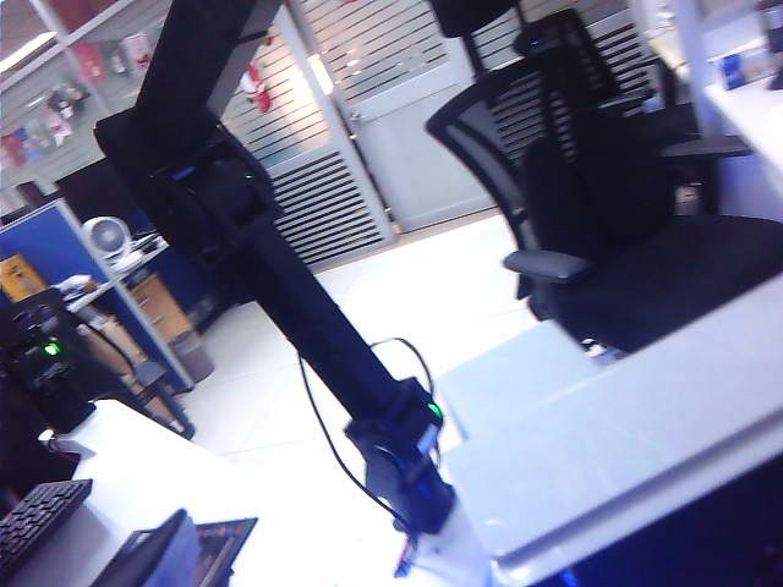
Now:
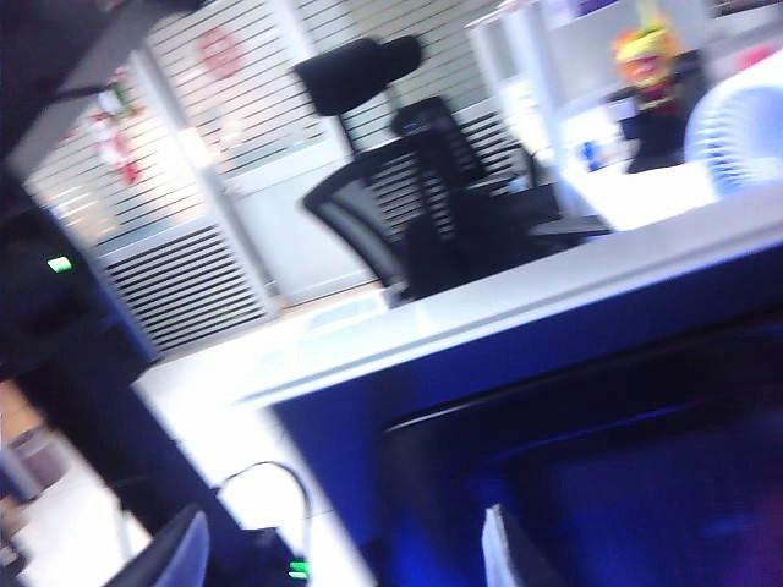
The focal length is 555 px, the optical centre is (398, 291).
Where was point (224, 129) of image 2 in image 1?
[350, 54]
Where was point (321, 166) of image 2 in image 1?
[444, 89]
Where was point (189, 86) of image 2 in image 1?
[317, 11]
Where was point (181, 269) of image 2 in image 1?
[308, 194]
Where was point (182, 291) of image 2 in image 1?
[308, 215]
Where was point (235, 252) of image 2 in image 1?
[357, 178]
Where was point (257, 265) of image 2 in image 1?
[377, 191]
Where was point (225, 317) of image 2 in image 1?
[346, 240]
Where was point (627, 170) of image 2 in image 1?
[770, 87]
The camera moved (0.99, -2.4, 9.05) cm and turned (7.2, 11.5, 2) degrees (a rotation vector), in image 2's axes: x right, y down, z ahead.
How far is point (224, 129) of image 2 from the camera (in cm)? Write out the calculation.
Same point in image 1: (350, 54)
Lens distortion: small
Without the rotation = (350, 54) rotated by (-7.2, -11.5, -2) degrees = (232, 129)
Disparity in x = 232 - 224 = 8 px, too small to triangulate
Depth by eye ≈ 314.2 cm
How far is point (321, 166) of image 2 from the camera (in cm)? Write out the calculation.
Same point in image 1: (444, 89)
Lens distortion: small
Without the rotation = (444, 89) rotated by (-7.2, -11.5, -2) degrees = (327, 165)
Disparity in x = 327 - 321 = 6 px, too small to triangulate
Depth by eye ≈ 317.3 cm
